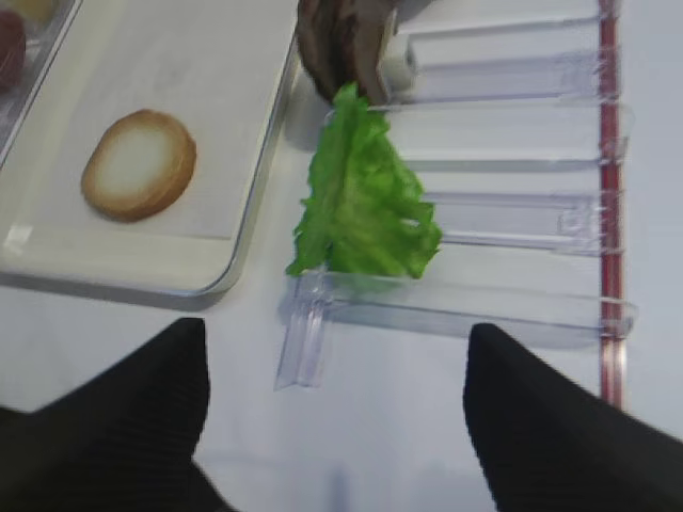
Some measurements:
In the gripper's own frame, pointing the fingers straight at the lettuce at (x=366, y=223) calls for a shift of 1 cm right and 3 cm down.
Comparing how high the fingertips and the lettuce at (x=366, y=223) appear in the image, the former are lower.
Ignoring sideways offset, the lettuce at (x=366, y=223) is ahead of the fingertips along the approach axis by 17 cm.
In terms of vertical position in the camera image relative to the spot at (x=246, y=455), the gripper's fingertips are further up.
